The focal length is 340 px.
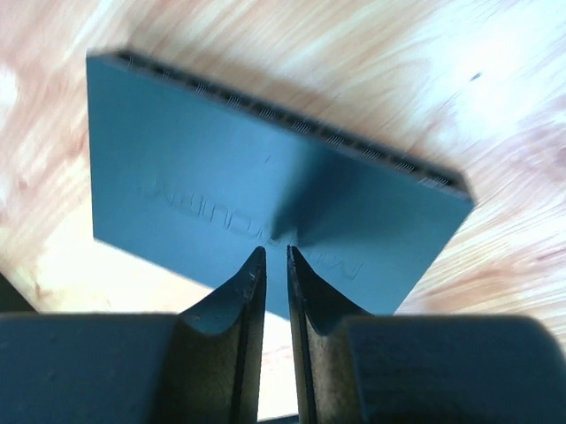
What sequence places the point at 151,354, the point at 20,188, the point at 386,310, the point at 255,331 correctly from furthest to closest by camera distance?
the point at 20,188
the point at 386,310
the point at 255,331
the point at 151,354

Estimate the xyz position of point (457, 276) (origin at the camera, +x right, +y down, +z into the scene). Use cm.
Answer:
(8.9, 3.3, 16.9)

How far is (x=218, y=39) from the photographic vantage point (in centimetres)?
14.0

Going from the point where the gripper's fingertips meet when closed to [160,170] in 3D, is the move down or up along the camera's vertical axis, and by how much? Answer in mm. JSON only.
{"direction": "up", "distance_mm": 38}

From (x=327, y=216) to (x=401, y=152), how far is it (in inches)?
1.65

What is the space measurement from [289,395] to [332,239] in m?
0.175

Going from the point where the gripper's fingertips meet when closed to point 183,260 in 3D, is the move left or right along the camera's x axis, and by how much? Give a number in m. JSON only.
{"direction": "left", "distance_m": 0.048}

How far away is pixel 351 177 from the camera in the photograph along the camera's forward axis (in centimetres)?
12.9

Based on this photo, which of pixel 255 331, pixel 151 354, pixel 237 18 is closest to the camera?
pixel 151 354

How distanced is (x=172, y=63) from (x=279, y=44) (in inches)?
1.94

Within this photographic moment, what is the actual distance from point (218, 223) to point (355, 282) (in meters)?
0.067

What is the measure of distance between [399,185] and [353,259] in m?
0.040

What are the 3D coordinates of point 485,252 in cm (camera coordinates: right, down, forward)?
(9.6, 1.9, 15.8)

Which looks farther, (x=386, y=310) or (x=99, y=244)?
(x=99, y=244)

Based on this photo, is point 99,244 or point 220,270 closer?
point 220,270

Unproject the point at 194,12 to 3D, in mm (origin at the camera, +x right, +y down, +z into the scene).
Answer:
(-34, -80, 137)

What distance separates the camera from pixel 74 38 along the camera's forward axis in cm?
15.6

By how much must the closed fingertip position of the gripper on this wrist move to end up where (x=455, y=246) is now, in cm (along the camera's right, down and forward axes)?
(8.4, -0.4, 1.2)

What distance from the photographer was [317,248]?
150mm

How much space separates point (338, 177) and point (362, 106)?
33 mm

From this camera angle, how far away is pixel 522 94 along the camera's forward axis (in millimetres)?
122

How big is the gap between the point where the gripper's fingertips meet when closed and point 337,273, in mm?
29

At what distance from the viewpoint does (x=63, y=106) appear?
17.7 cm

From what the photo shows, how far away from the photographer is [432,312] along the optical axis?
0.184m

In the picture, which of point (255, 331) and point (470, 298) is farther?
point (470, 298)

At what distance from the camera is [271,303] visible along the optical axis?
0.577 ft

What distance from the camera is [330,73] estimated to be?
0.446ft
